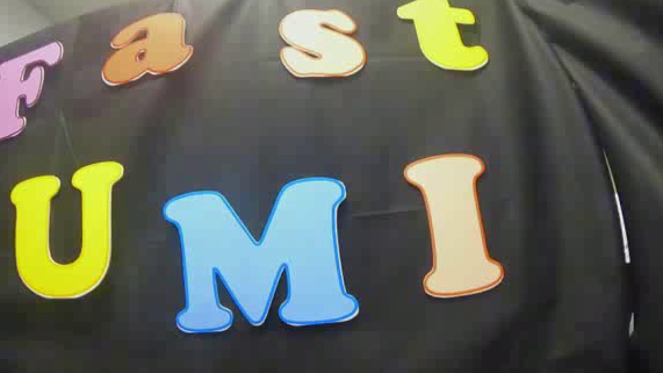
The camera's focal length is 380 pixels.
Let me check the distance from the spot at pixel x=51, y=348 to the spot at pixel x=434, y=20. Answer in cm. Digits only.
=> 126.5
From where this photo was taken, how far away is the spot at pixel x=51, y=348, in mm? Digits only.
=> 550
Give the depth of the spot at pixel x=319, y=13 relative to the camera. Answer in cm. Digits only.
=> 83.4
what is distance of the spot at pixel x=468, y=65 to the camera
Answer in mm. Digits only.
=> 822
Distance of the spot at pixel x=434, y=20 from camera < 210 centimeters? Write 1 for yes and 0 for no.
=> 1
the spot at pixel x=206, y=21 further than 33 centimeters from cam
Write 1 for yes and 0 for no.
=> 1
